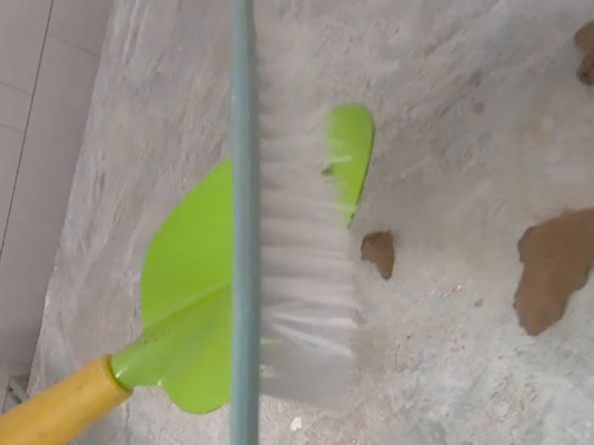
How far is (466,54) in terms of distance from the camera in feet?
1.027

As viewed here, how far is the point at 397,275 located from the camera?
308mm

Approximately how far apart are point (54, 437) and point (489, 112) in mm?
225

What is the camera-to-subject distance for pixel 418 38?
0.339 m

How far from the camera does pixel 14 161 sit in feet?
2.178

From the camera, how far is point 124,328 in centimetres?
50.7

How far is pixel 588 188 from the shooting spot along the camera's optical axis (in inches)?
9.93

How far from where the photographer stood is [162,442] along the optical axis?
0.423 meters

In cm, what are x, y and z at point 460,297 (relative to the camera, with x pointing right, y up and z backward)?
(7.0, -3.3, -27.9)

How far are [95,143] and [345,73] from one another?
0.350m

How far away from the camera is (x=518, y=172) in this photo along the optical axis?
0.276m

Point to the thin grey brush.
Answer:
[243, 351]

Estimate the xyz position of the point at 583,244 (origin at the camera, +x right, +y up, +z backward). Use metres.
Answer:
(0.105, -0.010, -0.246)
